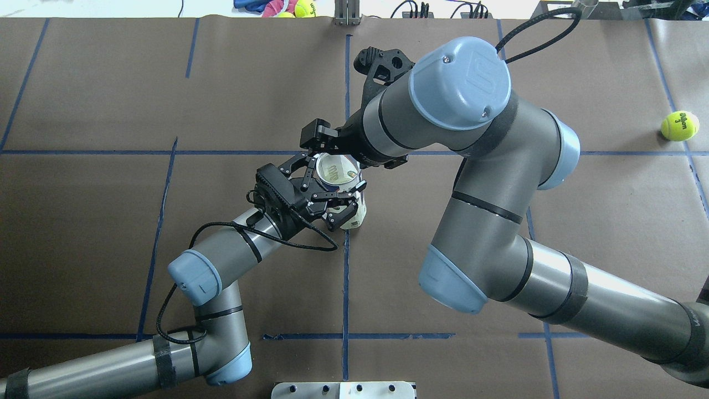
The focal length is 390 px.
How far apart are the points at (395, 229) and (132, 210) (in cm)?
57.4
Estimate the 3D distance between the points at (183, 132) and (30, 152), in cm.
34.9
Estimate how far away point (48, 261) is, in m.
0.797
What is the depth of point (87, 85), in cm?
95.3
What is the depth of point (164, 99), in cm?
94.1
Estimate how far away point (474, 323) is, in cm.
76.7
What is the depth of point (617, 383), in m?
0.732
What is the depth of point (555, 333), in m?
0.761
